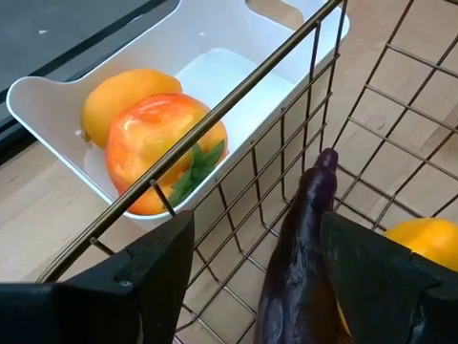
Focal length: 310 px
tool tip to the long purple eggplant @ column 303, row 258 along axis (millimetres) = 34
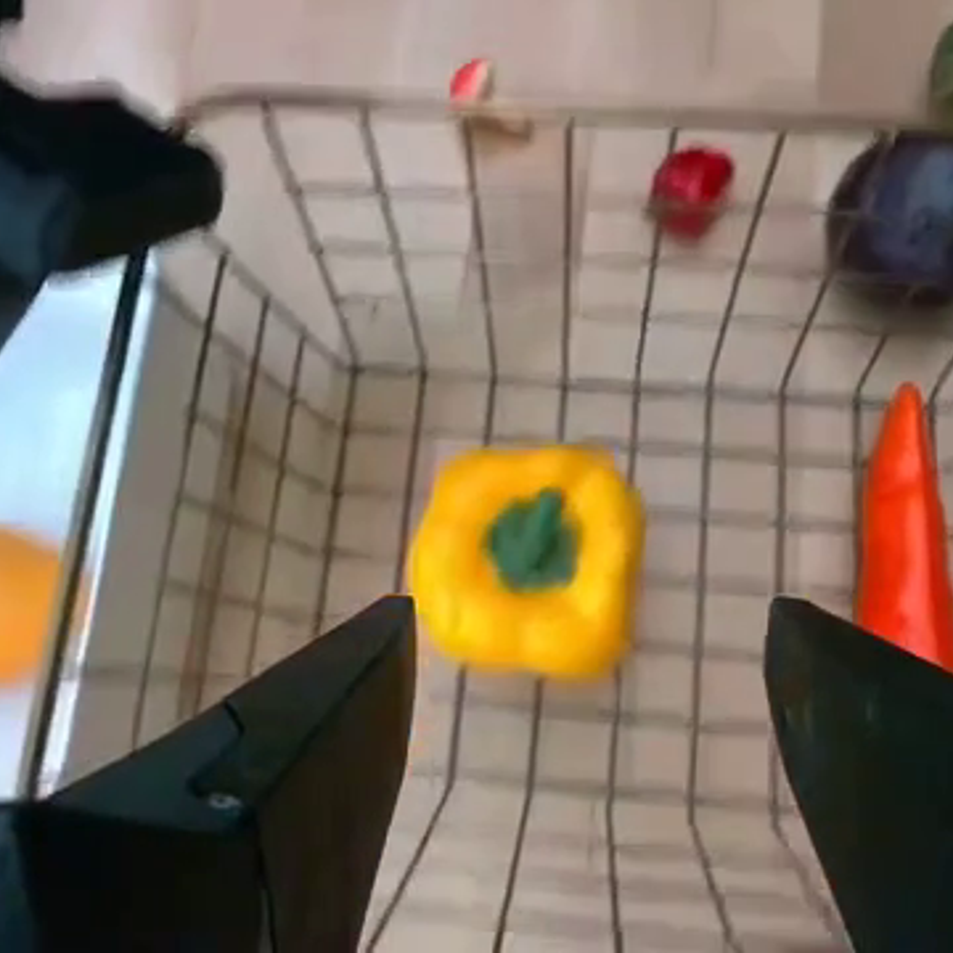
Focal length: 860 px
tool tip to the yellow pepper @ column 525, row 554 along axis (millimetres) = 130
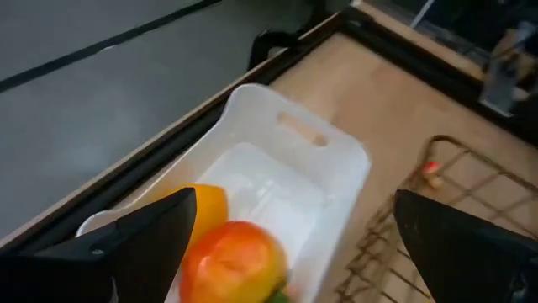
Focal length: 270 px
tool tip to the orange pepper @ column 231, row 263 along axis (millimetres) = 42
